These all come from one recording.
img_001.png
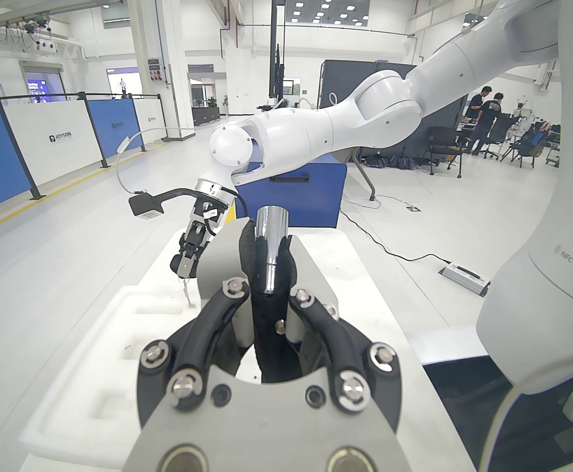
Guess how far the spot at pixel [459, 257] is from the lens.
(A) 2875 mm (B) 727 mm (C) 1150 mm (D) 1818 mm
D
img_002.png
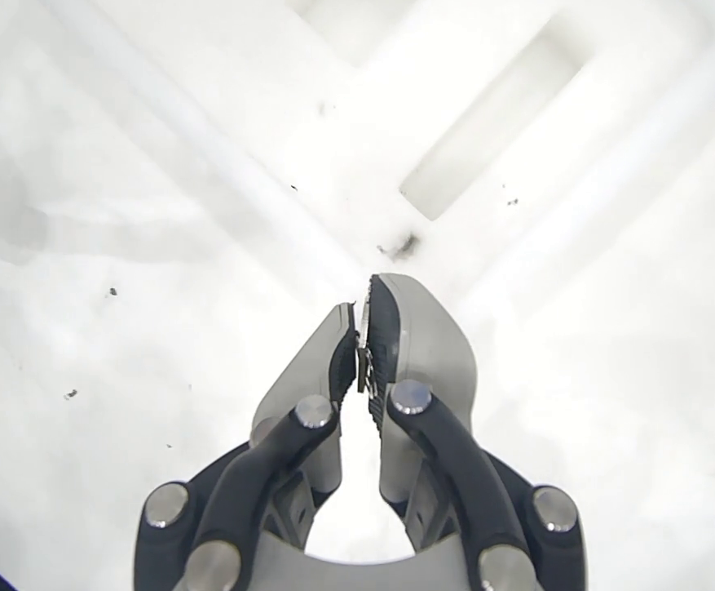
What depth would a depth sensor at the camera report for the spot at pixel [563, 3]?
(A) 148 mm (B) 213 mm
A
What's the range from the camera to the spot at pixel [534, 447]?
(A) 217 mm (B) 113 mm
A
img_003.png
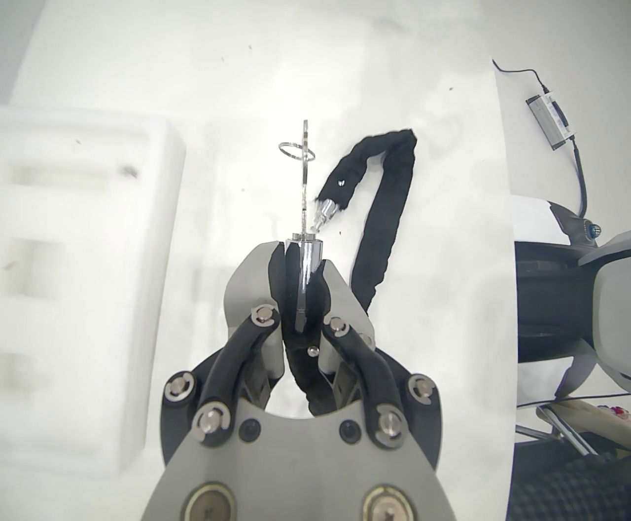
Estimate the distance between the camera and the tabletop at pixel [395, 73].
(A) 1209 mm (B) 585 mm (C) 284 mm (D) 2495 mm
C
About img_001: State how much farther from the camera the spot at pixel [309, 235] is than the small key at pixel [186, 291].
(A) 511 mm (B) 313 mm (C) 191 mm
B
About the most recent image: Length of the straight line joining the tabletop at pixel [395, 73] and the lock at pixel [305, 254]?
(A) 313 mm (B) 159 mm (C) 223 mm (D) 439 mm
A
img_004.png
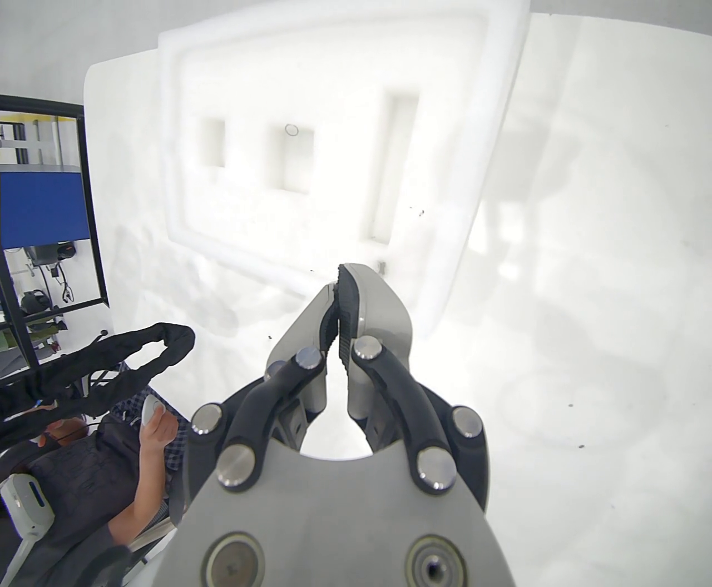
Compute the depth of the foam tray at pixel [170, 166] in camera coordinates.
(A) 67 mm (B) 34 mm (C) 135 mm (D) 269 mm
D
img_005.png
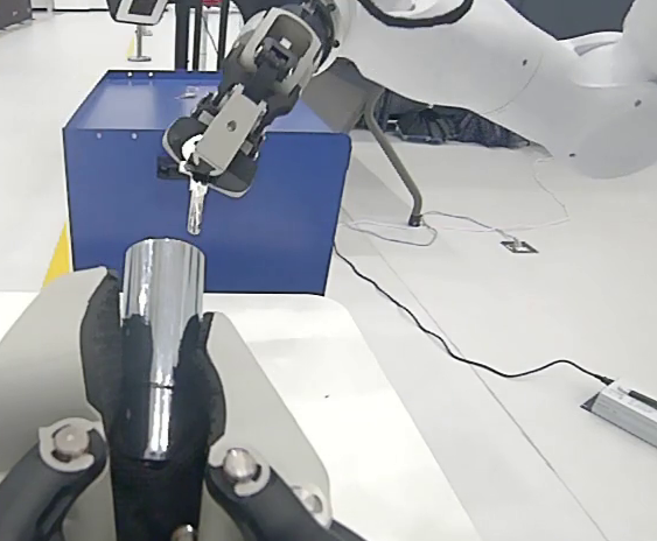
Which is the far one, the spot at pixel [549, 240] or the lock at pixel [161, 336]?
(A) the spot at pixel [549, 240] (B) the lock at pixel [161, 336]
A
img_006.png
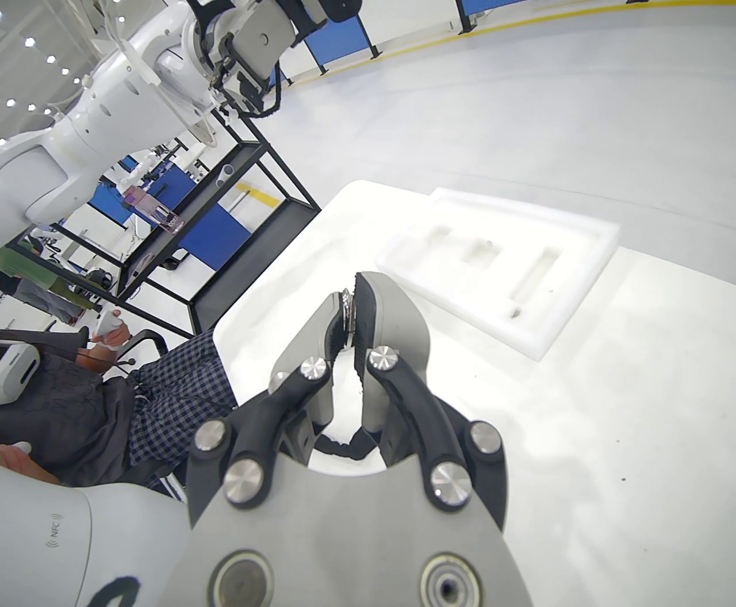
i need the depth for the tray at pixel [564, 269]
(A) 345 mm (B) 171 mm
A
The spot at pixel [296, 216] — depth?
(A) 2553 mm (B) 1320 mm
B
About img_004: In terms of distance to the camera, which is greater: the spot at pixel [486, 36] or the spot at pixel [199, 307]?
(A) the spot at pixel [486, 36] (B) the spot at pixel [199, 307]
B
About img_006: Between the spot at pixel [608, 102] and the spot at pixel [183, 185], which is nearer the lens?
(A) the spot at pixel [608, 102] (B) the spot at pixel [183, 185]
A
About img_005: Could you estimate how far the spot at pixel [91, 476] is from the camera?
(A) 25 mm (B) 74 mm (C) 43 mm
B
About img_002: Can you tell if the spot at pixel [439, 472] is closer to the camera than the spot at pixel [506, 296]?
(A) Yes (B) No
A
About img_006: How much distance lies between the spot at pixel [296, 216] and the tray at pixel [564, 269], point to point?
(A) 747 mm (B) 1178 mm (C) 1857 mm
B
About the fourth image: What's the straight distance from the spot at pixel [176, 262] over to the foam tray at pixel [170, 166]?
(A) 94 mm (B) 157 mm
B
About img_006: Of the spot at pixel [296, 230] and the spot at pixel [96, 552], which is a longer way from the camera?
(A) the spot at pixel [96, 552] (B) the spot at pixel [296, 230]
B
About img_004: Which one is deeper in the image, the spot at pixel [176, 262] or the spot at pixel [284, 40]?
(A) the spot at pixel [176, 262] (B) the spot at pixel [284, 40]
A
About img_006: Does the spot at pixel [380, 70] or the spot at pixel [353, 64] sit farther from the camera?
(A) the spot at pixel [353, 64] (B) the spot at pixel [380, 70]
A
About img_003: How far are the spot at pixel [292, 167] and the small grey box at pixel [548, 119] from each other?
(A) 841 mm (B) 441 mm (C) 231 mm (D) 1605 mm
D
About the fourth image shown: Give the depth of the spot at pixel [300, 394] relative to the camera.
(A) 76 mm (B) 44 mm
A
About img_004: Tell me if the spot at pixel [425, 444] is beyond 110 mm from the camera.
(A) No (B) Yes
A
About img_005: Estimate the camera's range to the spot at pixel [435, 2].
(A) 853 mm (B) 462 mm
B
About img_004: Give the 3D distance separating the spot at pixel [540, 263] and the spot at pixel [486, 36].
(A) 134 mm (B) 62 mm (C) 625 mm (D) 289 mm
A
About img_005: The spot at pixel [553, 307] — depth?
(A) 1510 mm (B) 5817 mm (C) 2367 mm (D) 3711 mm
C
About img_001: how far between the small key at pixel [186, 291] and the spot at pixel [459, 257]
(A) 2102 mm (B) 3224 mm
A
